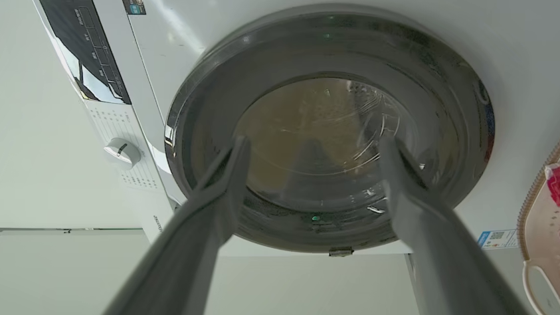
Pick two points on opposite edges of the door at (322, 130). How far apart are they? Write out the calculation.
Actual span ≈ 46.0 cm
Edge pixels: (165, 130), (493, 130)
Span in pixels = 493 - 165 = 328 px
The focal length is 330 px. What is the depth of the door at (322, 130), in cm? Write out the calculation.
Depth = focal length · actual span / span in pixels = 330 · 46.0 / 328 = 46.3 cm
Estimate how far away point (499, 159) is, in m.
0.56
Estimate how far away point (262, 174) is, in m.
0.59
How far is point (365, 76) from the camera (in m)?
0.43
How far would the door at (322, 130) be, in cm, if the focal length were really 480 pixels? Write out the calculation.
Depth = focal length · actual span / span in pixels = 480 · 46.0 / 328 = 67.3 cm
